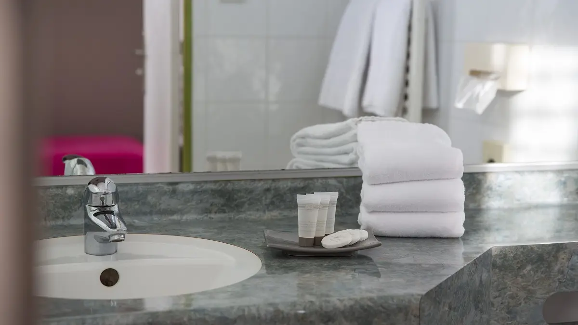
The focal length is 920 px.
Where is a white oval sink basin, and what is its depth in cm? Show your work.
Pixel: (139, 266)
Edges: (35, 270), (259, 263)
Size in the image = √((259 - 35)² + (270 - 263)²) = 224 px
True size ≈ 41.8 cm
Depth = focal length × true size / size in the image = 920 × 41.8 / 224 = 171.7 cm
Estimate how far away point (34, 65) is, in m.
0.75
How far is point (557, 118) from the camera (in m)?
2.23
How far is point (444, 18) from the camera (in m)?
2.09
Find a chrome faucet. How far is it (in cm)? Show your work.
Pixel: (102, 217)
Edges: (100, 176), (104, 254)
Size in the image = √((104 - 100)² + (254 - 176)²) = 78 px
True size ≈ 14.6 cm
Depth = focal length × true size / size in the image = 920 × 14.6 / 78 = 172.2 cm
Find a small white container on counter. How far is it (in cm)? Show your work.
Pixel: (307, 218)
Edges: (306, 246), (309, 195)
Size in the image = √((309 - 306)² + (246 - 195)²) = 51 px
True size ≈ 9.3 cm
Depth = focal length × true size / size in the image = 920 × 9.3 / 51 = 167.8 cm
